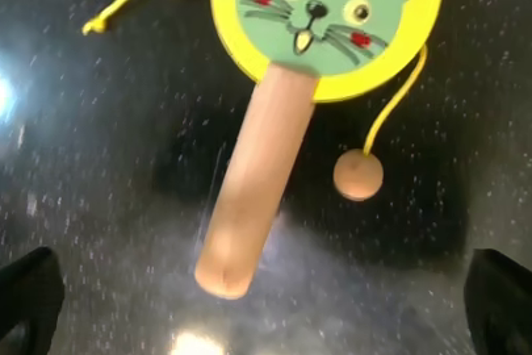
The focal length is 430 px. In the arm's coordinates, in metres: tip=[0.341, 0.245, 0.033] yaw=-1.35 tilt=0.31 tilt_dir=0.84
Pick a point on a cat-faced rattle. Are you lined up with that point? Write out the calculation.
Cat-faced rattle: at (322, 0)
Going straight down, the gripper lands at: (240, 249)
Gap right in the picture: about 0.015 m
Gap up in the picture: about 0.058 m
Picture right, in the arm's axes = (cos(yaw), sin(yaw)) = (cos(-1.35), sin(-1.35)) = (0.219, -0.976)
Picture up, in the arm's axes = (-sin(yaw), cos(yaw)) = (0.976, 0.219)
Move = gap right * picture right + gap up * picture up = 0.015 * (0.219, -0.976) + 0.058 * (0.976, 0.219) = (0.060, -0.002) m
Target = tip + move = (0.341, 0.245) + (0.060, -0.002) = (0.401, 0.243) m
Length of the move = sqrt(0.060^2 + (-0.002)^2) = 0.060 m
Lined up (within 0.02 m)? 0.060 >= 0.02, so no
